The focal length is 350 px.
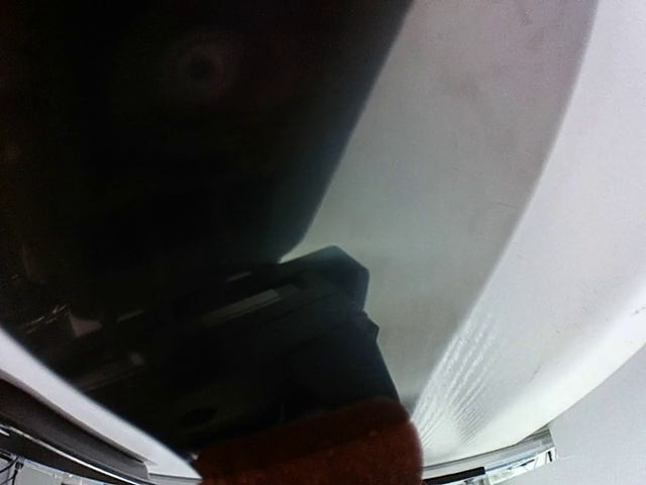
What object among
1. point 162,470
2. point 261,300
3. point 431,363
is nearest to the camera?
point 261,300

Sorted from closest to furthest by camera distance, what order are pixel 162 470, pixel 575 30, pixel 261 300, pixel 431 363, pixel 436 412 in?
pixel 575 30 → pixel 261 300 → pixel 431 363 → pixel 436 412 → pixel 162 470

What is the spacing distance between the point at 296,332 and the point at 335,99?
1.50 inches

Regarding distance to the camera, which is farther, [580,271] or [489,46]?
[580,271]

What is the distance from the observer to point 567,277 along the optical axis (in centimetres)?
7.3

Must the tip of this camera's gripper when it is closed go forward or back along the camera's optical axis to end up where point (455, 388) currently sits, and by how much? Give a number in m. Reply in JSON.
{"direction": "forward", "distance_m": 0.027}

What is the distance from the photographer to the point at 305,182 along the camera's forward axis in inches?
2.02

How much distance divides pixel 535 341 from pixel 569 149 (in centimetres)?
7.8

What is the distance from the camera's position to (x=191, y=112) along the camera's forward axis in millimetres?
42

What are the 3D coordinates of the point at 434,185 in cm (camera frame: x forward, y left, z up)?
(5.2, -1.9, 0.9)

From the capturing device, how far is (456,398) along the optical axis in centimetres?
13.0

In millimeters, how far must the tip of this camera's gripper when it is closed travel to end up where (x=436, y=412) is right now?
81

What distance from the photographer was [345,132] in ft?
0.151

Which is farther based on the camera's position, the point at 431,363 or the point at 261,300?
the point at 431,363

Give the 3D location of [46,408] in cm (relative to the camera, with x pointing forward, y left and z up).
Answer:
(14.0, 15.2, -9.4)

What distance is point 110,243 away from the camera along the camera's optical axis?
0.055 m

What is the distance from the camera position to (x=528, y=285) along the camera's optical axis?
73 millimetres

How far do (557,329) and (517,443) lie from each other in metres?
0.306

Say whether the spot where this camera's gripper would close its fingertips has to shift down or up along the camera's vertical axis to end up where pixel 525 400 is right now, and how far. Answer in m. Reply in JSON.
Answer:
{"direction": "down", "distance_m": 0.035}

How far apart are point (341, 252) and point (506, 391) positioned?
5.14 inches

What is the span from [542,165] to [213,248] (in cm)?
5.8

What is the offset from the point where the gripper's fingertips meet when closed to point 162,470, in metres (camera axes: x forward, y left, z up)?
(0.194, 0.161, -0.187)

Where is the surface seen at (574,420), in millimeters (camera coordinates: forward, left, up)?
(233, -243, -167)

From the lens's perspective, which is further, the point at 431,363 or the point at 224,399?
the point at 431,363

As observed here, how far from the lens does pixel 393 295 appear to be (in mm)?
71

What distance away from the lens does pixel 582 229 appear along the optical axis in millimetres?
61
